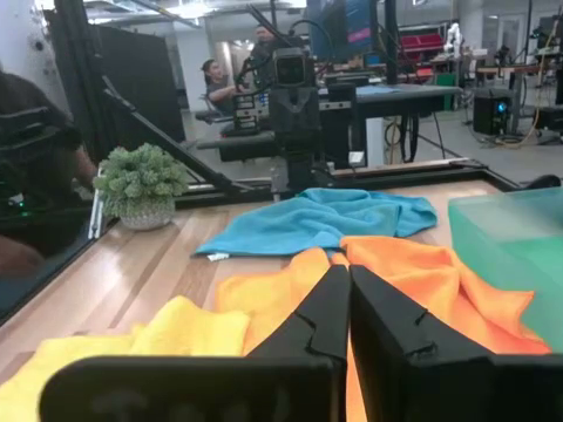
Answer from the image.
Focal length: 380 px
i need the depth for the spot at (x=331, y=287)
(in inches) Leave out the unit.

3.4

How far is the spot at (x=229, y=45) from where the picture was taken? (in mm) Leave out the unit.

4050

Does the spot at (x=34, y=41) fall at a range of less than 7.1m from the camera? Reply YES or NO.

YES

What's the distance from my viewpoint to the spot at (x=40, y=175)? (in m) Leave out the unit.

0.848

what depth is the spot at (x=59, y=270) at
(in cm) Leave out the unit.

59.3

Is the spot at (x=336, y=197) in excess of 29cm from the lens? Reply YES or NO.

YES

